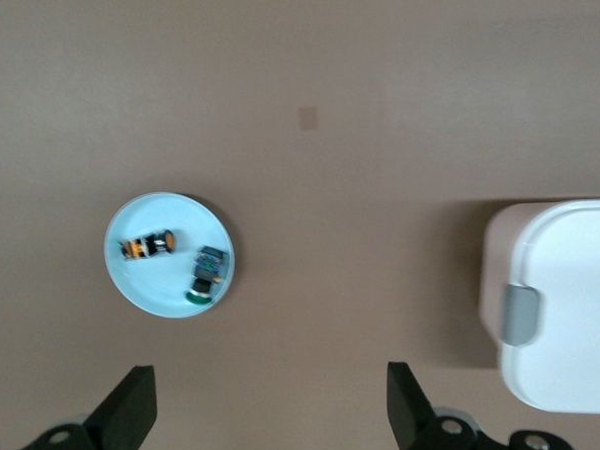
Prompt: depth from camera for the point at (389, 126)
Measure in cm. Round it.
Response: 52

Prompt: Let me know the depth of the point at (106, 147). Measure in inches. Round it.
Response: 22

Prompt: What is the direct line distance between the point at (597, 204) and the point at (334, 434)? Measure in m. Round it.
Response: 0.49

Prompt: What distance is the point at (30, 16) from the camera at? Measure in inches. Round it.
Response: 20

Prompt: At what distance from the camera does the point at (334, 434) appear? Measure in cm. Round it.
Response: 62

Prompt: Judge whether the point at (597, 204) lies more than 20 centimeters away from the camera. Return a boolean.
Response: True

